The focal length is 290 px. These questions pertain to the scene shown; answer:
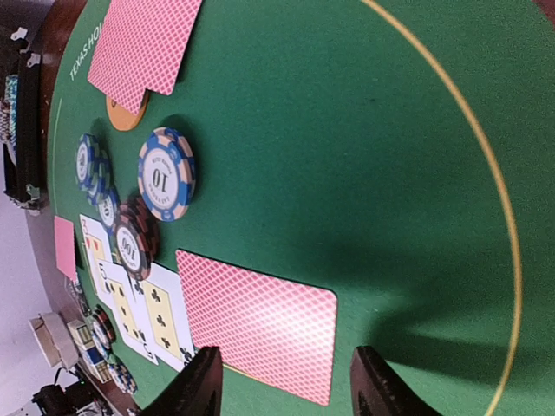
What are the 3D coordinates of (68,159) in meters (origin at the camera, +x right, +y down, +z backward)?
(-0.202, -0.044, -0.225)

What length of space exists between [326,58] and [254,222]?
0.064 meters

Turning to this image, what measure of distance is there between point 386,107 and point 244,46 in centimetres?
5.8

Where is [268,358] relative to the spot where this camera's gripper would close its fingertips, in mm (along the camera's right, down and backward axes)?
(-8, 17, -33)

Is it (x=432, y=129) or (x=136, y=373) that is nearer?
(x=432, y=129)

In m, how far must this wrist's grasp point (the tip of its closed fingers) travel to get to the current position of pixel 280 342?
0.027

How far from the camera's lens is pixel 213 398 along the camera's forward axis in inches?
3.37

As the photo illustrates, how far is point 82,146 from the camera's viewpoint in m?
0.169

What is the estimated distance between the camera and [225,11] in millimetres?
99

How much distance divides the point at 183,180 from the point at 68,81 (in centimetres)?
20.5

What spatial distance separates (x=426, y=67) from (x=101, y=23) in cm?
21.4

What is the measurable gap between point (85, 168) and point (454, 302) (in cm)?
21.2

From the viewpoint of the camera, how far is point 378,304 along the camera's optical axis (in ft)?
0.297

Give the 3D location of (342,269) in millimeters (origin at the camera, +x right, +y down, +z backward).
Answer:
(20, 21, -96)

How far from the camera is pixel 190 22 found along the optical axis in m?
0.107

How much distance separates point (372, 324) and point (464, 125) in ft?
0.231

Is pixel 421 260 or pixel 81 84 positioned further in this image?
pixel 81 84

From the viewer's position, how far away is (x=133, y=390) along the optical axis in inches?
10.29

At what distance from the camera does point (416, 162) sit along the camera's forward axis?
2.99 inches

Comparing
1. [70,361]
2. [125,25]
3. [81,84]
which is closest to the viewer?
[125,25]

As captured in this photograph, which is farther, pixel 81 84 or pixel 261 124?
pixel 81 84

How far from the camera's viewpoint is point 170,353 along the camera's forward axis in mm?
181

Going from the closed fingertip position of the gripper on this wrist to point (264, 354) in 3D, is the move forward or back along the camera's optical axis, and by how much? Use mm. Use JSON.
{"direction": "forward", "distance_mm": 34}

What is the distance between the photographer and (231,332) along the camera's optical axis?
13.5cm

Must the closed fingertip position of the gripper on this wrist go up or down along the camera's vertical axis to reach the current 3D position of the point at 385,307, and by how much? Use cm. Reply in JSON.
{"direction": "up", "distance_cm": 2.1}

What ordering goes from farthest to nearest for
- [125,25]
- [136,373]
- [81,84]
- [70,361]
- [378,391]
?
1. [70,361]
2. [136,373]
3. [81,84]
4. [125,25]
5. [378,391]

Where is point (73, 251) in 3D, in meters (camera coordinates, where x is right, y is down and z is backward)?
(-0.216, 0.047, -0.250)
